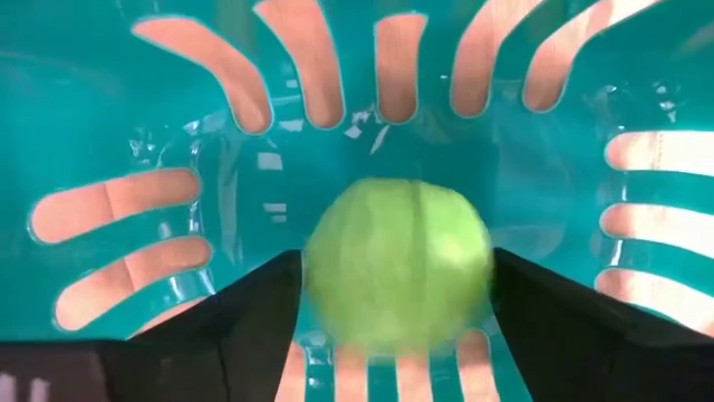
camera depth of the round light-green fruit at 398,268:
97 millimetres
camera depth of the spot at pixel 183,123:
137 millimetres
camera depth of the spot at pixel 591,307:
68 millimetres
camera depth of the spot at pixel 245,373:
68 millimetres
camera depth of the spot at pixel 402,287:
97 millimetres
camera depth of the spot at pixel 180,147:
139 millimetres
